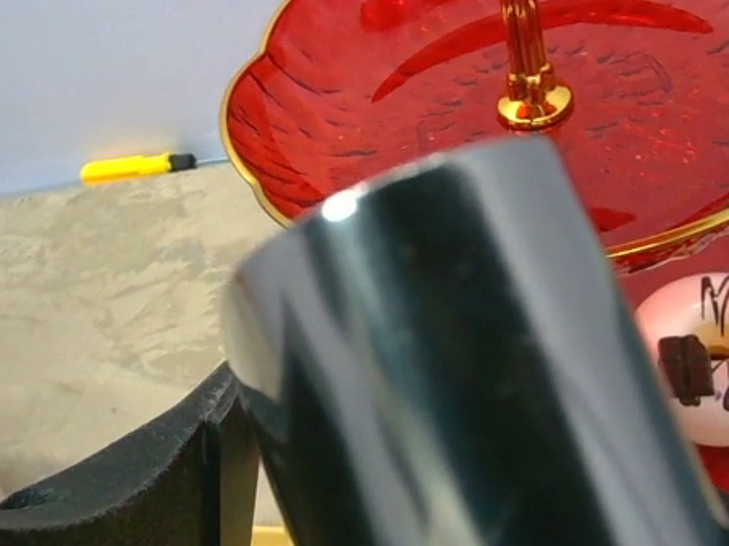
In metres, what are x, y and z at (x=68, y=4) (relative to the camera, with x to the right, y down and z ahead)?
(-0.184, -0.168, 0.444)

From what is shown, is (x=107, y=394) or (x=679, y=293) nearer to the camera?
(x=679, y=293)

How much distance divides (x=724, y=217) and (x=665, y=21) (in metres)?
0.119

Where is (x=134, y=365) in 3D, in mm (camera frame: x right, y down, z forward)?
(-121, 49, 372)

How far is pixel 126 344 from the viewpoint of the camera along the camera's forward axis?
1.264ft

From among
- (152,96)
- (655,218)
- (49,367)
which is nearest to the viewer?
(655,218)

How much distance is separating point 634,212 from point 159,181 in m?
0.371

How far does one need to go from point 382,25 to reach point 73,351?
254 mm

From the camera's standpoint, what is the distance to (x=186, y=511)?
0.085 metres

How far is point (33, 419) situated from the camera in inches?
14.51

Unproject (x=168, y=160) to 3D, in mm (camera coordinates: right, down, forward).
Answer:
(-139, -80, 505)

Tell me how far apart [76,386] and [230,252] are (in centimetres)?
11.0

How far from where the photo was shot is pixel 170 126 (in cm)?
50.2

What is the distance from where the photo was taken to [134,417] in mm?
347

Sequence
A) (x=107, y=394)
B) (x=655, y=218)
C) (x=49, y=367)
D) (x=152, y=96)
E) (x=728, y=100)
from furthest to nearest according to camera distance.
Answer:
1. (x=152, y=96)
2. (x=49, y=367)
3. (x=107, y=394)
4. (x=728, y=100)
5. (x=655, y=218)

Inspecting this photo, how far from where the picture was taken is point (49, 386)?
1.251ft

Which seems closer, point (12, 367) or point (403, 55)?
point (403, 55)

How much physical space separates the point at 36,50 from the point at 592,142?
1.322ft

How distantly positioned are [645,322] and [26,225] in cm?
42.4

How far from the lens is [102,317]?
0.408 meters

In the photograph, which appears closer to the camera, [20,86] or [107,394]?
[107,394]

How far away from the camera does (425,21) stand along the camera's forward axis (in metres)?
0.265

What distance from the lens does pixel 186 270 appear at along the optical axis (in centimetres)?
41.2
